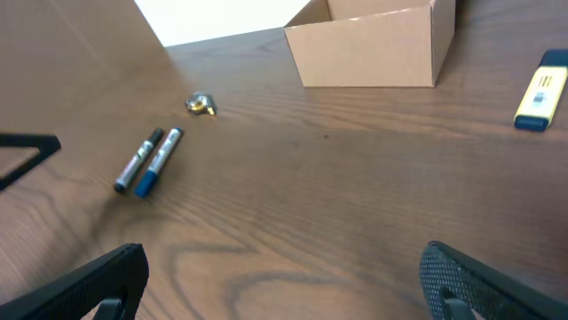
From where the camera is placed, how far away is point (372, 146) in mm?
319

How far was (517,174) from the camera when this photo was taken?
0.238 m

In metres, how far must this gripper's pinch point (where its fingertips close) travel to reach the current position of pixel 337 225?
0.181

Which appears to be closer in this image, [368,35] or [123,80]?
[368,35]

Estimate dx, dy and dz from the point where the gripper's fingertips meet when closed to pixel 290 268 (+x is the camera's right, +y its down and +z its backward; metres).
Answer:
(0.008, 0.061, -0.158)

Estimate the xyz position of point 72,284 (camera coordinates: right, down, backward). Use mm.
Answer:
(-48, 29, -66)

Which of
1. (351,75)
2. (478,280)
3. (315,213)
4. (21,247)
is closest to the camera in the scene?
(478,280)

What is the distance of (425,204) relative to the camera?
249 millimetres

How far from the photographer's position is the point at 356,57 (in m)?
0.372

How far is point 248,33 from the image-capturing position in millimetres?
760

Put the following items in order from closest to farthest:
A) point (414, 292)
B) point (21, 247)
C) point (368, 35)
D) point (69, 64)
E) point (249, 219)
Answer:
point (414, 292) < point (249, 219) < point (368, 35) < point (21, 247) < point (69, 64)

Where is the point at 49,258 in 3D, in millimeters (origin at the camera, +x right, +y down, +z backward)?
(-315, 135, -387)

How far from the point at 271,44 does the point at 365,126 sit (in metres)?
0.389

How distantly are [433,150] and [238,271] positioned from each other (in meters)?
0.223

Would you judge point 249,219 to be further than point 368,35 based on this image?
No

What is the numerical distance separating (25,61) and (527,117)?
1020mm

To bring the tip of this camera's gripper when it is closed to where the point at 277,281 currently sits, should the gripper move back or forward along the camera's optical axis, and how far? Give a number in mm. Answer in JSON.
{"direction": "forward", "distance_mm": 154}

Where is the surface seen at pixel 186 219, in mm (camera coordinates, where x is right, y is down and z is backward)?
(-113, 72, -343)

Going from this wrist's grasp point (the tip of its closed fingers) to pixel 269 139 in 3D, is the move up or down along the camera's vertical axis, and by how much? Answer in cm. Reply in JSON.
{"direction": "up", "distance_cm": 6.2}

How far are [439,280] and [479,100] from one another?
0.300 meters

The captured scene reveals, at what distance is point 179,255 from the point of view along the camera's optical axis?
30.8 cm

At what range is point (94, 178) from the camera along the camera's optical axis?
50.0cm

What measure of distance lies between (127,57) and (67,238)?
70.9 cm

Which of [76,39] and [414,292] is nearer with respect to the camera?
[414,292]

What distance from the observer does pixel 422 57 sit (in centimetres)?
32.9

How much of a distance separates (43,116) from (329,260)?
890mm

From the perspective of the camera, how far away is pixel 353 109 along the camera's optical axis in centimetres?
37.5
